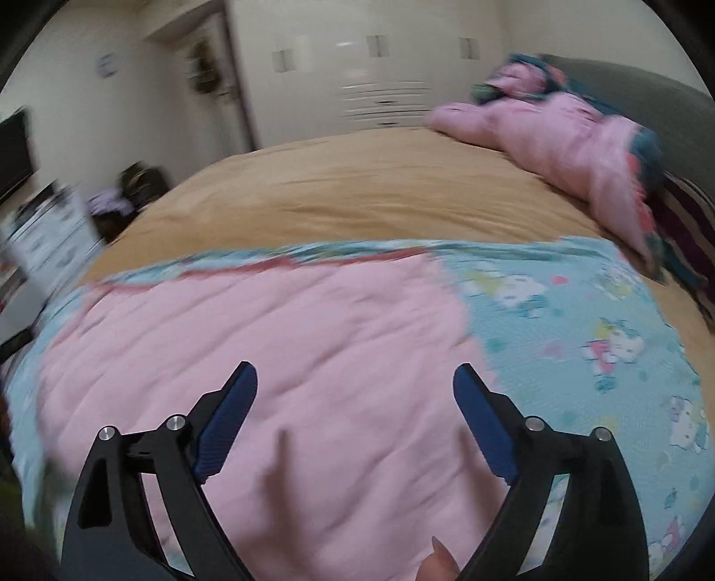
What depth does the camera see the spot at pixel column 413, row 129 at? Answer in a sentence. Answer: The camera is separated from the spot at pixel column 413, row 129 by 1290 millimeters.
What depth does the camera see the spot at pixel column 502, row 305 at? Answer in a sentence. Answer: The camera is separated from the spot at pixel column 502, row 305 by 297 millimeters.
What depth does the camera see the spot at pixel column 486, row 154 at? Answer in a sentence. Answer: The camera is separated from the spot at pixel column 486, row 154 by 849 millimeters.
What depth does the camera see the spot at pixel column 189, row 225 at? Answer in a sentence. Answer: The camera is separated from the spot at pixel column 189, row 225 by 629 millimeters.
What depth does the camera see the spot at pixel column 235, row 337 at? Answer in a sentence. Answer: The camera is separated from the spot at pixel column 235, row 337 by 183 millimeters.
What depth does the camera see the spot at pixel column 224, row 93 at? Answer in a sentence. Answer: The camera is separated from the spot at pixel column 224, row 93 by 1957 millimeters.
